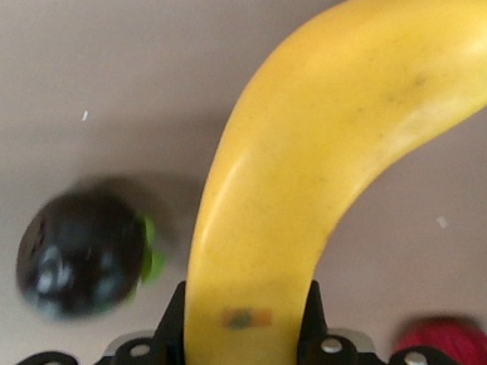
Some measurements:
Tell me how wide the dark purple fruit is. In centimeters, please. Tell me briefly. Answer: My estimate is 5.7 centimetres.
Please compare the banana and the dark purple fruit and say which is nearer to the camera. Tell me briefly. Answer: The closer one is the banana.
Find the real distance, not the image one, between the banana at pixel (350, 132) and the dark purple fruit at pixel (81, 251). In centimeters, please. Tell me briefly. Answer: Around 15.7 centimetres, point to point.
